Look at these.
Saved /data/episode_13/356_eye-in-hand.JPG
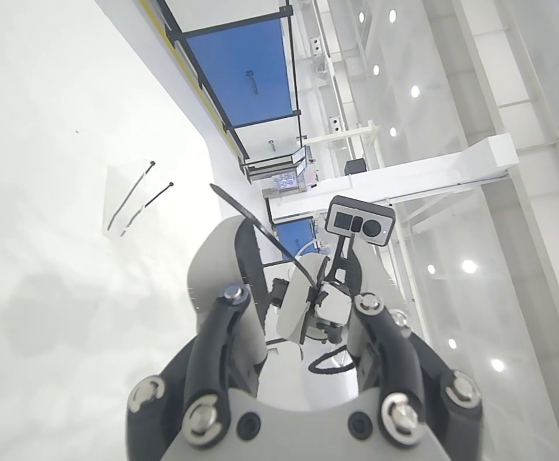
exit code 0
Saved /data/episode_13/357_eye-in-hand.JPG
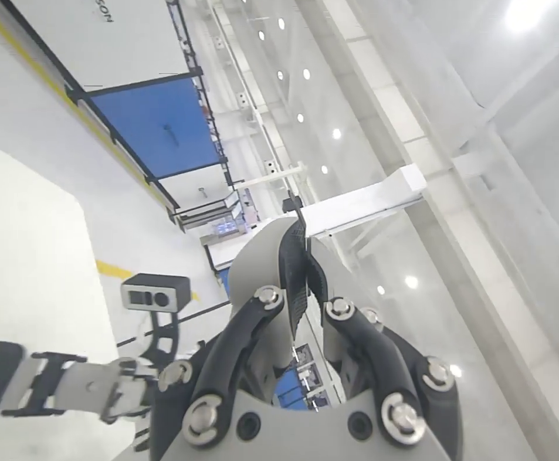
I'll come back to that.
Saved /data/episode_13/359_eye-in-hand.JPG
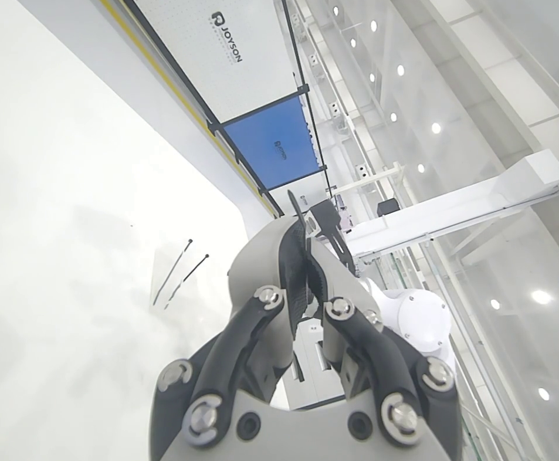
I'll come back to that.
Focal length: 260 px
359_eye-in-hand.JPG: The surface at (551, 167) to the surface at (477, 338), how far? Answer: approx. 3.08 m
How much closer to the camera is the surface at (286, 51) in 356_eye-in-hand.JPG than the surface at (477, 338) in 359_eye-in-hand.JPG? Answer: 2.29 m
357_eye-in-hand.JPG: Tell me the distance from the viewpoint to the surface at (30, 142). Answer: approx. 1.28 m
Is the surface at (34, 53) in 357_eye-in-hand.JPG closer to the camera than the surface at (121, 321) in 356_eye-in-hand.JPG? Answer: no
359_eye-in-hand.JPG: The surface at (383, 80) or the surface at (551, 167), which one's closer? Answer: the surface at (551, 167)
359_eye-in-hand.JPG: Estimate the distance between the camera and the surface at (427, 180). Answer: approx. 4.46 m
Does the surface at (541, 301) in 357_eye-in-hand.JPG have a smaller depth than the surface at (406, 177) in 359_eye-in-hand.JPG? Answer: yes
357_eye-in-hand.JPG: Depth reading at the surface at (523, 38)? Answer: approx. 2.33 m
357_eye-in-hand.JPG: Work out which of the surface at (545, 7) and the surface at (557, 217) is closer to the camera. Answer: the surface at (545, 7)
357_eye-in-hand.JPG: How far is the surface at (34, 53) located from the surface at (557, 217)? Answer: approx. 4.54 m
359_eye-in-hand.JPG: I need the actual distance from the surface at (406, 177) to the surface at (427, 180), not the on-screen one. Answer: approx. 0.39 m
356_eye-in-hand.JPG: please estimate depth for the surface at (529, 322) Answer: approx. 3.12 m
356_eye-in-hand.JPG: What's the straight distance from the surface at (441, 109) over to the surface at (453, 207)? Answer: approx. 1.48 m
